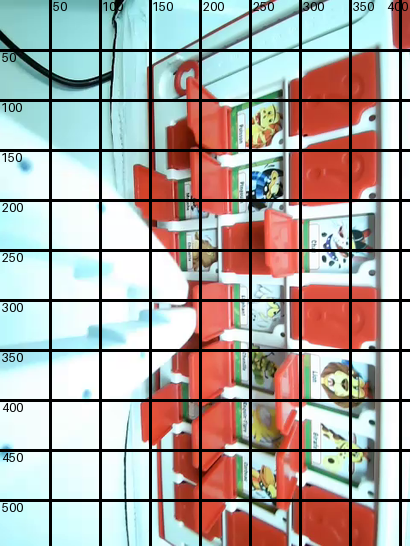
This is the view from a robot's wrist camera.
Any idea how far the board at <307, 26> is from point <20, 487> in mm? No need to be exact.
Point <20, 487> lies at a distance from the board at <307, 26> of about 321 mm.
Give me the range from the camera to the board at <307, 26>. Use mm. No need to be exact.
Seen from the camera, the board at <307, 26> lies at a depth of 135 mm.
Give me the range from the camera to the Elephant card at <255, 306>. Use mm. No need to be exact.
The camera is separated from the Elephant card at <255, 306> by 163 mm.
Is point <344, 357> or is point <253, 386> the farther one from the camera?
Between point <344, 357> and point <253, 386>, the greater distance from the camera belongs to point <253, 386>.
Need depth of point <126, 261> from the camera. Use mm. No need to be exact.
Along the camera's viewing axis, point <126, 261> is 71 mm out.
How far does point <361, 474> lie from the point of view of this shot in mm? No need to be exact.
Relative to the camera, point <361, 474> sits at a depth of 132 mm.
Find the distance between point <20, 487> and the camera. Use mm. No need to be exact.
The camera's distance to point <20, 487> comes out to 200 mm.
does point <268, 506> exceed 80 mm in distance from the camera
yes
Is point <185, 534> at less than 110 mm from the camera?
no
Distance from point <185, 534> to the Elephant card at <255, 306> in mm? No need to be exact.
Straight-line distance, the Elephant card at <255, 306> to point <185, 534>: 156 mm.
